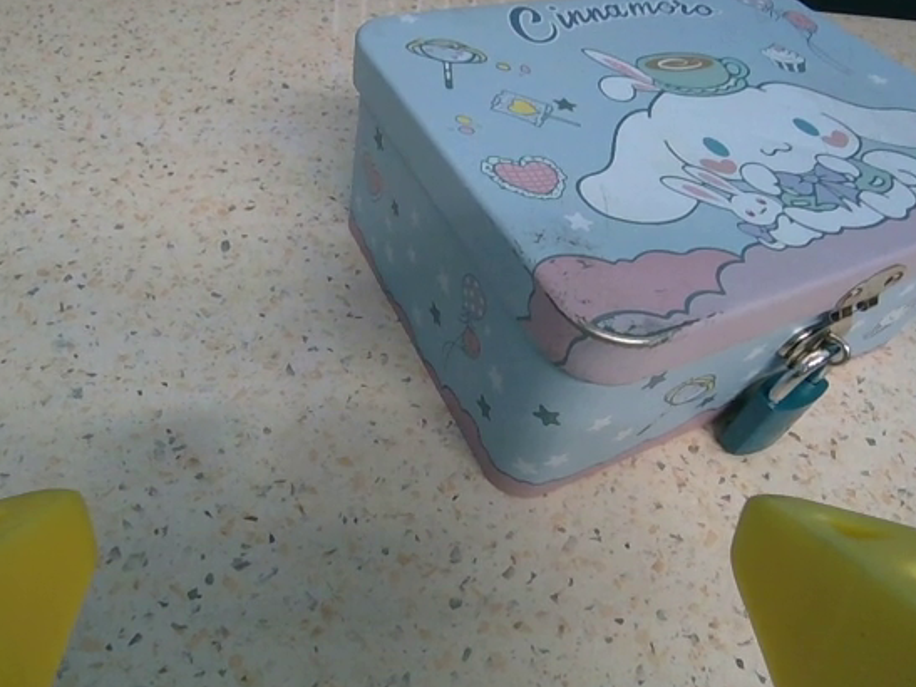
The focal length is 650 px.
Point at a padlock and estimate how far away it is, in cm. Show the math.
Pixel: (782, 397)
Edges: (729, 451), (838, 342)
Apparent span = sqrt((838 - 729)^2 + (451 - 342)^2) = 154 px
Actual span: about 4.5 cm
Depth = focal length * actual span / apparent span = 650 * 4.5 / 154 = 19.0 cm
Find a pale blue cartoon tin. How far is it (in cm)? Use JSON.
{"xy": [642, 210], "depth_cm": 14.8}
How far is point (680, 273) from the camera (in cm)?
13.6
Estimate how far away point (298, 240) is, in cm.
23.5
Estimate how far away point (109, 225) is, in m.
0.23
